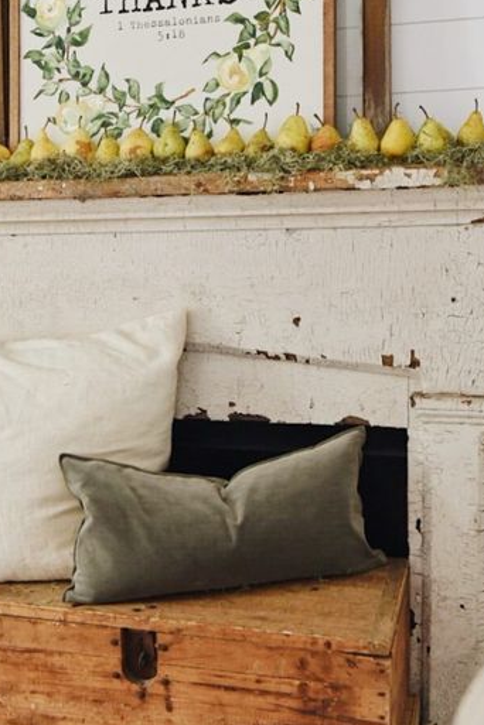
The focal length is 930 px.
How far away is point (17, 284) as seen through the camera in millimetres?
2143

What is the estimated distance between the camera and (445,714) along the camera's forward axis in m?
2.08

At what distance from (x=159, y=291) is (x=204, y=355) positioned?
175mm

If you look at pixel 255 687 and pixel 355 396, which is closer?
pixel 255 687

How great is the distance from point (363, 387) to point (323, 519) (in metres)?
0.35

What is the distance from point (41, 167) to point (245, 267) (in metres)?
0.49

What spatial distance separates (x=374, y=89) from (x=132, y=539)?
1042 millimetres

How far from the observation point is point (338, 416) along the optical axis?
2.04m

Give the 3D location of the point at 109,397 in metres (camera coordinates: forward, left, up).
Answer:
(1.89, 0.27, -0.07)

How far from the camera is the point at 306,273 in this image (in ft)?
6.49

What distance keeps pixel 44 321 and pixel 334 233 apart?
0.70m

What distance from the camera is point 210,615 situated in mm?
1730

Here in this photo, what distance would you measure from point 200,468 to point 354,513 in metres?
0.46

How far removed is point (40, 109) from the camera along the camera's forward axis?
211 cm

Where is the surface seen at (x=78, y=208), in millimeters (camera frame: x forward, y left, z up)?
(2023, 359, 339)

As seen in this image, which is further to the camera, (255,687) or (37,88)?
(37,88)

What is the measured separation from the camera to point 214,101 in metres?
2.01

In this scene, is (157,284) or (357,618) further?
(157,284)

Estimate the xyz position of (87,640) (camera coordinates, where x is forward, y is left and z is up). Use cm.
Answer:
(177, 29, -52)

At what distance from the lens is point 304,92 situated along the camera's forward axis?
1.96m

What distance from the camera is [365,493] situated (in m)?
2.11
